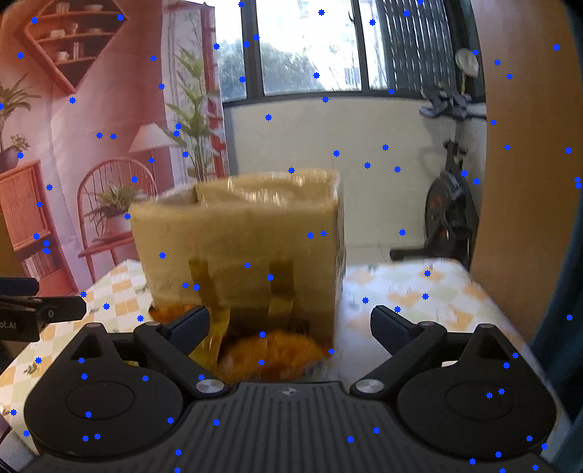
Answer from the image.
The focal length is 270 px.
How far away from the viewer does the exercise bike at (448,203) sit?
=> It's about 1.21 m away.
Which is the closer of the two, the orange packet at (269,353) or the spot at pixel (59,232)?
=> The orange packet at (269,353) is nearer.
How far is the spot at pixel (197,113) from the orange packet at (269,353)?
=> Approximately 1.38 m.
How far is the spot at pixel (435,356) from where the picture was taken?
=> Estimated at 0.07 m.
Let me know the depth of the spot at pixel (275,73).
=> It's roughly 1.62 m from the lens.
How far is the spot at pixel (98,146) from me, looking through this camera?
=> About 0.89 m from the camera.
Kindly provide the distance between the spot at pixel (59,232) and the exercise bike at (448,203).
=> My estimate is 1.80 m.
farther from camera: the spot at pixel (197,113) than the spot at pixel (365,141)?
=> no
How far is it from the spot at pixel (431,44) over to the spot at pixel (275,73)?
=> ~1.18 m
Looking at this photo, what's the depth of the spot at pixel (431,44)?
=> About 1.37 m.
